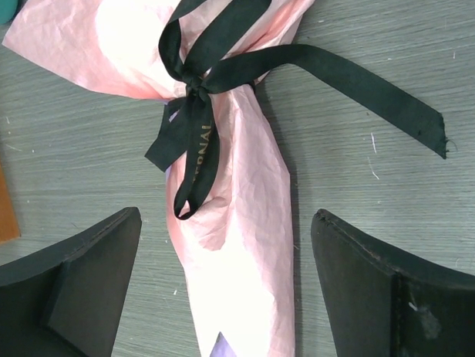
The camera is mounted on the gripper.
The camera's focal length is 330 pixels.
To push the pink paper at pixel <85, 32> aside, should the gripper travel along the right or left part of the frame? left
To centre the pink paper at pixel <85, 32> in view, should the wrist camera pan left or right? left
